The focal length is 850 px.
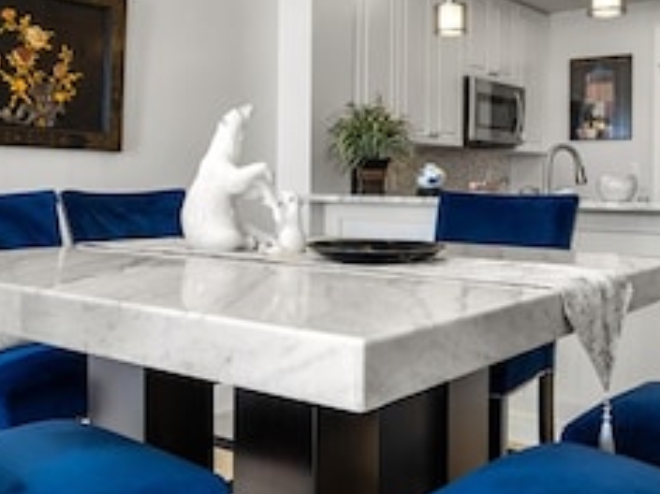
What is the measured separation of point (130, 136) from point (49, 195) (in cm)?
90

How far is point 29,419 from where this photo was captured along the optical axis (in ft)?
6.61

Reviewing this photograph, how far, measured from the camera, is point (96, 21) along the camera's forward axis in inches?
127

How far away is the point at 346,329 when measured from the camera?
1.02 metres

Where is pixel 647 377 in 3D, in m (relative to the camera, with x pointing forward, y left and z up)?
(3.21, -1.19, -0.48)

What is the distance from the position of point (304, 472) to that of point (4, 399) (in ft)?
2.86

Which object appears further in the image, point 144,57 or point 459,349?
point 144,57

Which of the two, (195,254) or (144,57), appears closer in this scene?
(195,254)

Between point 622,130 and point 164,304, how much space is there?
5.15 metres

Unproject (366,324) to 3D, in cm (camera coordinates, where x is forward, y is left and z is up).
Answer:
(107, -5, -9)

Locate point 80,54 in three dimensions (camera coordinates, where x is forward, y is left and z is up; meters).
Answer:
(3.19, 0.95, 0.74)

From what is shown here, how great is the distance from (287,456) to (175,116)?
7.82 feet

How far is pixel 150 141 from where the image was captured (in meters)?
3.52

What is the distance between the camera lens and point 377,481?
161 cm

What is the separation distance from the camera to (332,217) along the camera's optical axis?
384 centimetres

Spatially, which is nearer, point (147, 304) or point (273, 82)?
point (147, 304)

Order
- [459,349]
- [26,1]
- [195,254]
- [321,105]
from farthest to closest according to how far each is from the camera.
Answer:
[321,105] → [26,1] → [195,254] → [459,349]

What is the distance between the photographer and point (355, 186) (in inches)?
161

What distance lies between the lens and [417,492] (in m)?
1.78

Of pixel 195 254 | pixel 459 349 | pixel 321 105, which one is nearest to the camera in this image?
pixel 459 349

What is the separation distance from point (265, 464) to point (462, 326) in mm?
568

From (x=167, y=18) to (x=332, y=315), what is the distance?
2.70 meters

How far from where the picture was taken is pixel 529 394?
353cm
